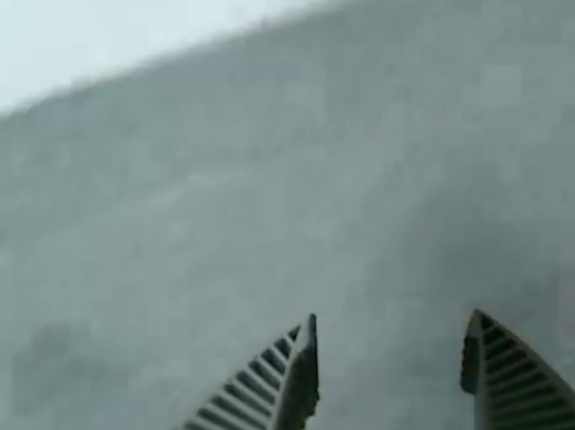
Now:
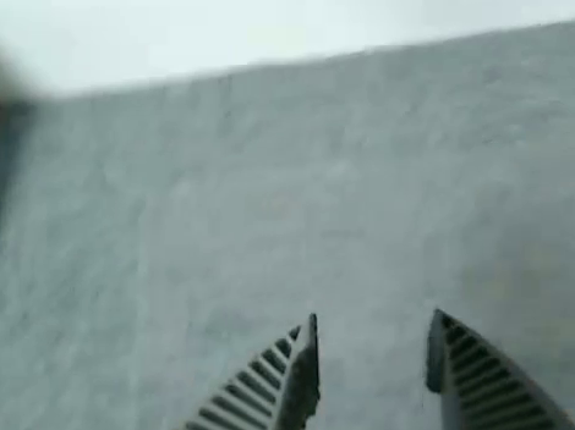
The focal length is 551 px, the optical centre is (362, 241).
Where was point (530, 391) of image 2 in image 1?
on the gripper
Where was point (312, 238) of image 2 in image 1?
[169, 283]
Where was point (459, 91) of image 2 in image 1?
[316, 68]
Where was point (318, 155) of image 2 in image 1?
[163, 179]
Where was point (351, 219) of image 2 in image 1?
[213, 248]
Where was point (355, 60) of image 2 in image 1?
[190, 56]
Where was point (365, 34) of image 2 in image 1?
[194, 24]
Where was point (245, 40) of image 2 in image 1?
[51, 59]
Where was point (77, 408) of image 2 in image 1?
out of view
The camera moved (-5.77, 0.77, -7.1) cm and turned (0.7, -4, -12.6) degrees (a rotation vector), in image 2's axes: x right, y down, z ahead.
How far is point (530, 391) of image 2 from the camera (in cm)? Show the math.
Match in image 1: it moves with the camera, so can't triangulate
Estimated depth ≈ 10.0 cm
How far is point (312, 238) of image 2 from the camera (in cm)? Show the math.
Match in image 1: (169, 283)
Lens distortion: small
Corrected for the turn = (169, 283) rotated by (-0.7, 4, 12.6) degrees = (206, 251)
Disparity in x = 206 − 312 = -106 px
Pixels from centre = 206 − 362 = -156 px
Depth = (focal length × move right − pixels from centre × move ahead) / disparity = (551 × (-5.77) − (-156) × (-7.1)) / (-106) = (-3179.27 − 1107.6) / (-106) = -4286.87 / (-106) = 40.4 cm
